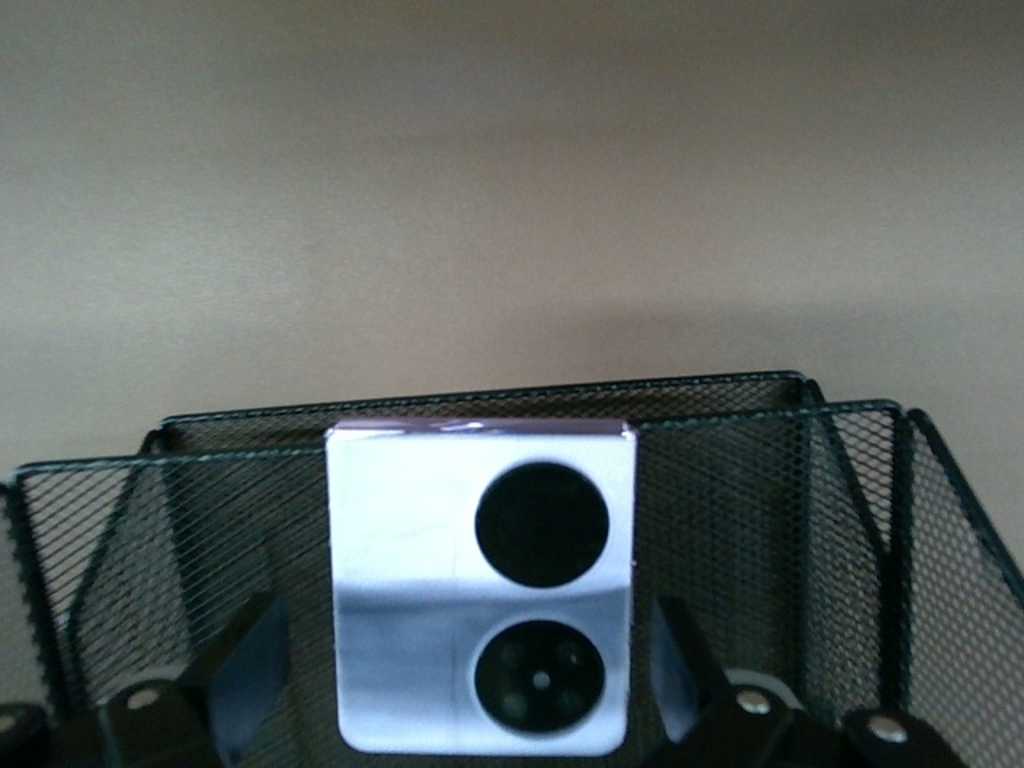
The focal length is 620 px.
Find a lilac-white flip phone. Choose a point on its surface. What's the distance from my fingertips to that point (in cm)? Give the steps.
Where the fingertips would meet: pixel (475, 611), depth ≈ 16.4 cm
Lilac-white flip phone: pixel (480, 584), depth ≈ 14.7 cm
Ahead = object depth - fingertip depth = 14.7 - 16.4 = -1.7 cm
Right of the fingertips ≈ 0.2 cm
Down from the fingertips ≈ -1.3 cm
Distance = √(ahead² + right² + down²) = √((-1.7)² + 0.2² + (-1.3)²) = 2.1 cm
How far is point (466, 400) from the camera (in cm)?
23.0
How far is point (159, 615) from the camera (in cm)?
22.3
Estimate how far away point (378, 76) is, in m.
0.217
